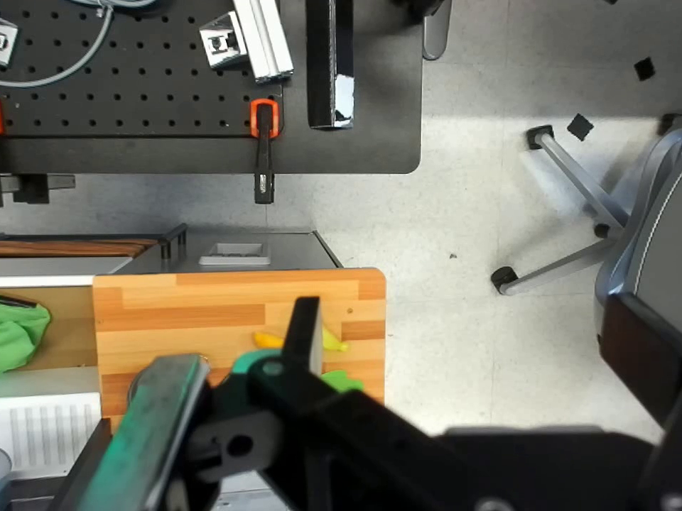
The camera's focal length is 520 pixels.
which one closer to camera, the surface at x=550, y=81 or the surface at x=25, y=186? It's the surface at x=25, y=186.
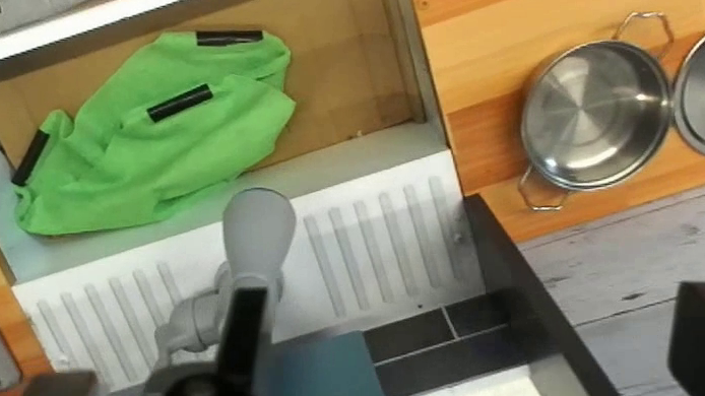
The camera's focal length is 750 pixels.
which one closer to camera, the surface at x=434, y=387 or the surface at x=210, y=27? It's the surface at x=434, y=387.
